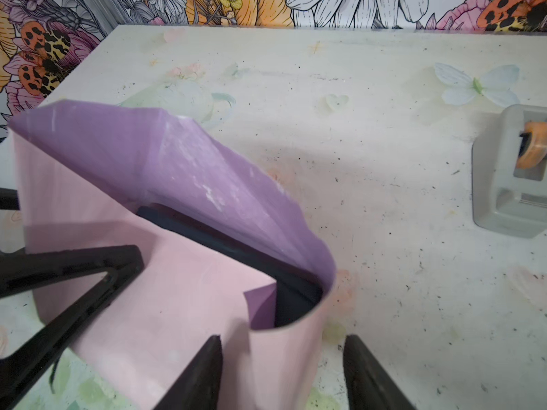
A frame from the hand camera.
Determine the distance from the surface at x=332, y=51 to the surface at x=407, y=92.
About 0.152m apart.
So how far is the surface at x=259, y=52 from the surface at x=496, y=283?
Approximately 0.474m.
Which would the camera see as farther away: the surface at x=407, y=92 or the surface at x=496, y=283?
Looks like the surface at x=407, y=92.
